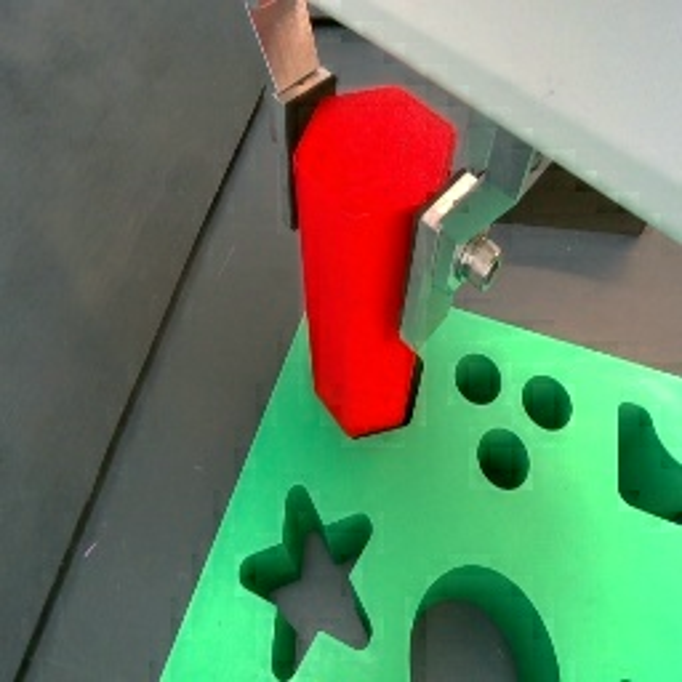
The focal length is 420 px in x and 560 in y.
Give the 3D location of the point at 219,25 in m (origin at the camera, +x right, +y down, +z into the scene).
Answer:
(-0.107, -0.226, 0.392)

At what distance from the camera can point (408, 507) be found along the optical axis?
0.582 ft

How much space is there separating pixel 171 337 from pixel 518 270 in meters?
0.25

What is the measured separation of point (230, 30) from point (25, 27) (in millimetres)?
180

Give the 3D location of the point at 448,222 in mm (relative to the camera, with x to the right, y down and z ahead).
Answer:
(28, -22, 102)

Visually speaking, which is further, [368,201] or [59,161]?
[59,161]

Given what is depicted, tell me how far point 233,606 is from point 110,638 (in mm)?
93

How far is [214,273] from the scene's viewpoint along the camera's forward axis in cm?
31.9

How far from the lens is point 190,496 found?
24.2 cm

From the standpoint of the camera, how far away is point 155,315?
291 mm

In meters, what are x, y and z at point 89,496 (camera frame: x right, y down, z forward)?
(-0.141, 0.067, 0.240)

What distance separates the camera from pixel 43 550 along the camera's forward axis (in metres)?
0.22

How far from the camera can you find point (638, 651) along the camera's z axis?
0.485ft

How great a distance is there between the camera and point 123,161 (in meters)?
0.30

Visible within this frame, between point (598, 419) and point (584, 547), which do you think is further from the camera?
point (598, 419)

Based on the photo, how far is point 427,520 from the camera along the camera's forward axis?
174 mm

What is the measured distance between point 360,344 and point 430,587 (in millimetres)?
80

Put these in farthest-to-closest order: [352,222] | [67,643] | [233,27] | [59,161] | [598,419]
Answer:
[233,27], [59,161], [67,643], [598,419], [352,222]

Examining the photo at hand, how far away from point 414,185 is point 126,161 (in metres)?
0.26

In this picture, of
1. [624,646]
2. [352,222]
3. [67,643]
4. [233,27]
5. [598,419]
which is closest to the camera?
[352,222]

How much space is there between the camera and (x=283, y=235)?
1.083 ft

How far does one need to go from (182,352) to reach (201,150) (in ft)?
0.46

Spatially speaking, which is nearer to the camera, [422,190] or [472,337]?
[422,190]
